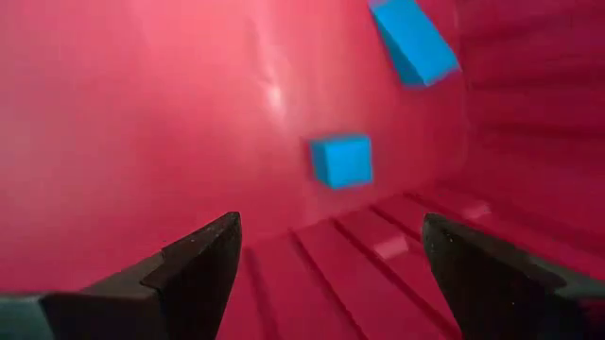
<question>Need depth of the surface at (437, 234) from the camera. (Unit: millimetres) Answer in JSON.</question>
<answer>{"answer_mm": 95}</answer>
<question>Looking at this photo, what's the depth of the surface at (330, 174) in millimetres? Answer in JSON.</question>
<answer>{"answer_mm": 190}</answer>
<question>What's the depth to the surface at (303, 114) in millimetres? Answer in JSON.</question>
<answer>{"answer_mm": 210}</answer>
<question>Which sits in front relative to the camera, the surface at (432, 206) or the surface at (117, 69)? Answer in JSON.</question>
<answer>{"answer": "surface at (117, 69)"}</answer>
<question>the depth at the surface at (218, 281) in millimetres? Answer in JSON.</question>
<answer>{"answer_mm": 85}</answer>
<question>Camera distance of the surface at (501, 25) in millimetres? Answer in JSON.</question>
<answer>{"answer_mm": 200}</answer>
